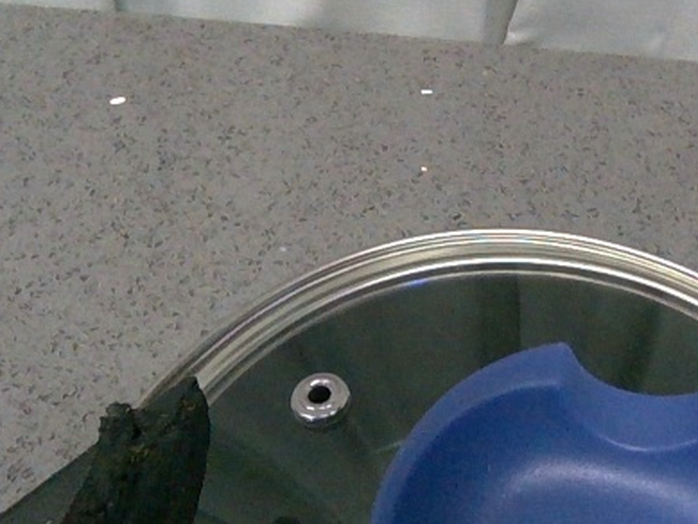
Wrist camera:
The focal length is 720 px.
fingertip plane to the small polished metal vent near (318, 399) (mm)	50
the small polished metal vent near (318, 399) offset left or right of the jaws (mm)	37 left
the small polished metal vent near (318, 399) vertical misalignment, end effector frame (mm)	40 down
